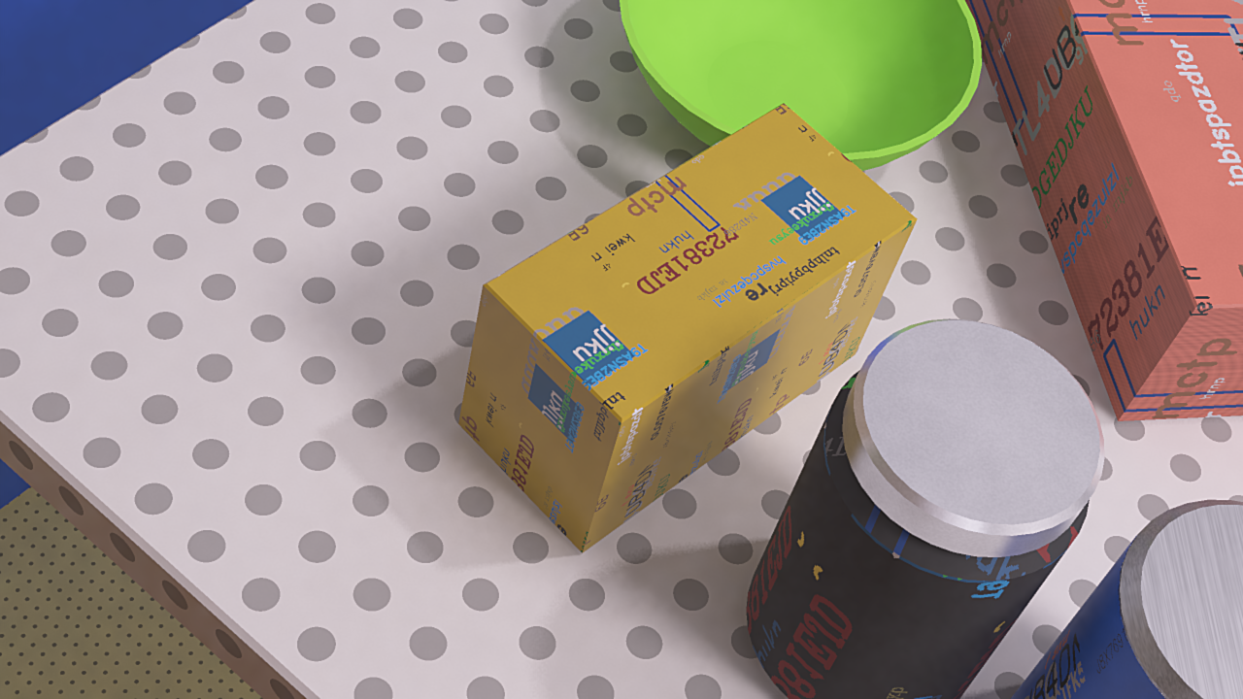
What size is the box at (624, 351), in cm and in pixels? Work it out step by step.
Actual size ~ 14.9 cm
Edge pixels: (486, 453), (866, 175)
Size in pixels = sqrt((866 - 486)**2 + (453 - 175)**2) = 471 px
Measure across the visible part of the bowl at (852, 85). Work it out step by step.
Actual size ~ 12.1 cm
Edge pixels: (650, 85), (977, 85)
Size in pixels = 977 - 650 = 327 px
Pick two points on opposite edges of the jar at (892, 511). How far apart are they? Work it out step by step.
Actual size ~ 7.0 cm
Edge pixels: (802, 470), (1044, 581)
Size in pixels = sqrt((1044 - 802)**2 + (581 - 470)**2) = 266 px
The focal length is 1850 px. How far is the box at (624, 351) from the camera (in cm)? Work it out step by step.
Depth = focal length * actual size / size in pixels = 1850 * 14.9 / 471 = 58.5 cm
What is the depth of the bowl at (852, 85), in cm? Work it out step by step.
Depth = focal length * actual size / size in pixels = 1850 * 12.1 / 327 = 68.5 cm
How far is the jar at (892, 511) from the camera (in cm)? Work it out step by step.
Depth = focal length * actual size / size in pixels = 1850 * 7.0 / 266 = 48.7 cm
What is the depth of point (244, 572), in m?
0.553
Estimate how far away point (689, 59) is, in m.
0.707
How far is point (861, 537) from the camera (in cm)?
48.1
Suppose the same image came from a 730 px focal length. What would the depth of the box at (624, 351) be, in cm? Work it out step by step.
Depth = focal length * actual size / size in pixels = 730 * 14.9 / 471 = 23.1 cm
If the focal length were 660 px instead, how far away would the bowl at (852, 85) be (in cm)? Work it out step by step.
Depth = focal length * actual size / size in pixels = 660 * 12.1 / 327 = 24.4 cm
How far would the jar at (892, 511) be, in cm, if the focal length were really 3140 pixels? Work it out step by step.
Depth = focal length * actual size / size in pixels = 3140 * 7.0 / 266 = 82.6 cm
